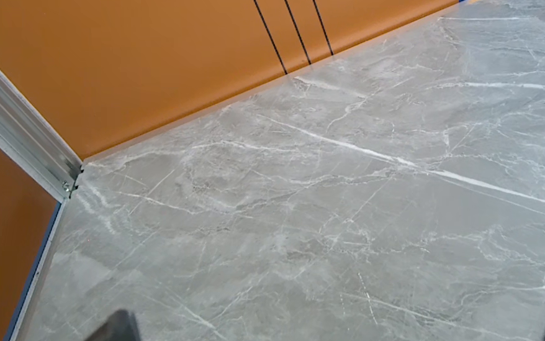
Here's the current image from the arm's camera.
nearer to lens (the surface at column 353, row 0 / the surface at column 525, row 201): the surface at column 525, row 201
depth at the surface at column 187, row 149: 55.6 centimeters
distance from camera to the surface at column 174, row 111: 63.4 centimeters
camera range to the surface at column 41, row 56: 56.7 centimeters
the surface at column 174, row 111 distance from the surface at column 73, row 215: 17.2 centimeters
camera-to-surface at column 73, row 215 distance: 55.9 centimeters
